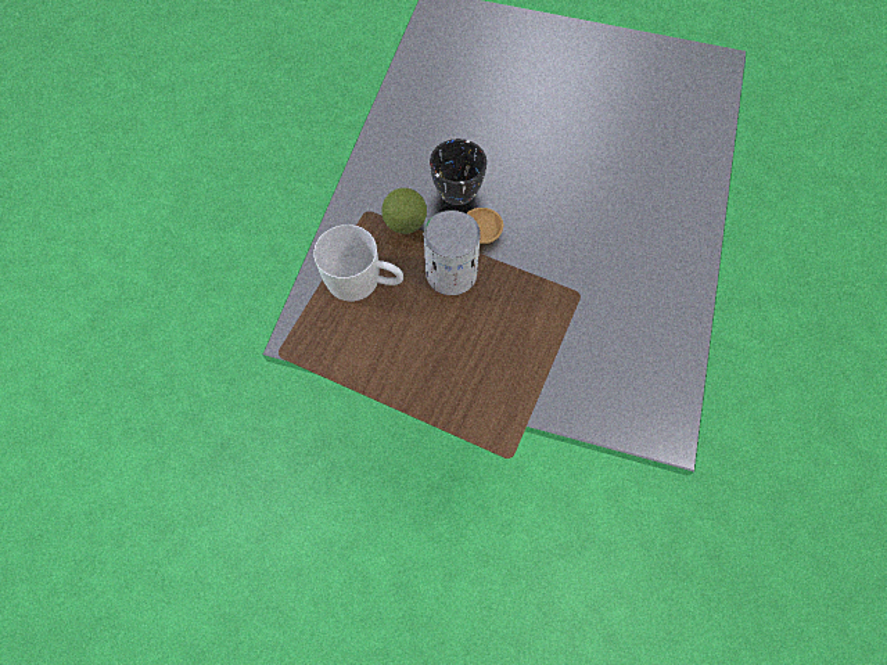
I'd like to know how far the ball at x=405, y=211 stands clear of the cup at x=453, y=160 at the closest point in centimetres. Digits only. 2.8
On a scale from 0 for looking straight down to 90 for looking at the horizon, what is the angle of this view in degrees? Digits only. 25
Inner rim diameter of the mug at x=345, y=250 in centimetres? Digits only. 8.2
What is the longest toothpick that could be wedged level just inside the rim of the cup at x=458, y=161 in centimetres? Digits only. 7.5
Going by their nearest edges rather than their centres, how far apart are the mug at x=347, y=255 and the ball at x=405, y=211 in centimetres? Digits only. 4.6
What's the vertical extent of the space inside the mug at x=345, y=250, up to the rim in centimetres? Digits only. 7.1
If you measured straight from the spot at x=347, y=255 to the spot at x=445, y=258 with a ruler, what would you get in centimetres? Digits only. 18.6
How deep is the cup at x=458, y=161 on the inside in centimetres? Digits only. 6.8
